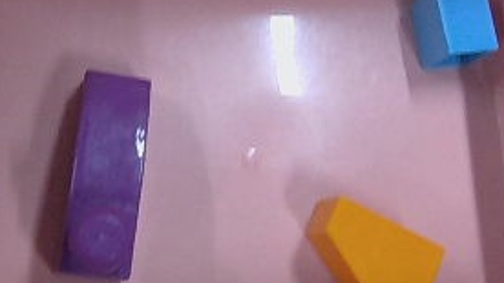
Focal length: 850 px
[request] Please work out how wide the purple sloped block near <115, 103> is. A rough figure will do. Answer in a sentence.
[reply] To grasp the purple sloped block near <115, 103>, the gripper must open about 3 centimeters.
